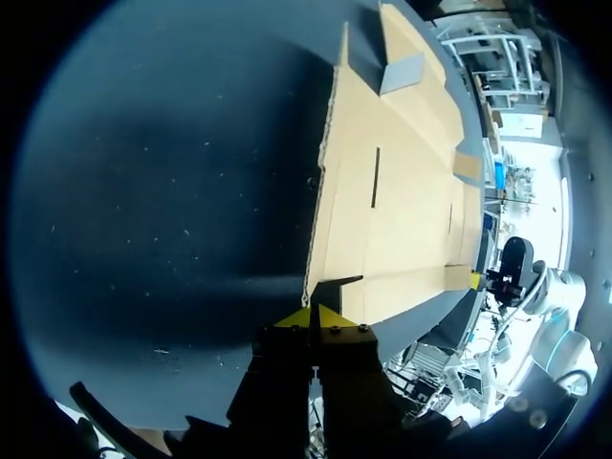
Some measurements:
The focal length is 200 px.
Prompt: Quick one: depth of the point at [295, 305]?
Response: ~0.11m

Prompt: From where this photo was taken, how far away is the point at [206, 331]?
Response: ~0.08m

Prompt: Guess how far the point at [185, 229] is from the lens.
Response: ~0.07m

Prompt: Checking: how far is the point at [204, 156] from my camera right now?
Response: ~0.07m

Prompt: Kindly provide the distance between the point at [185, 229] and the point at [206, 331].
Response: ~0.05m

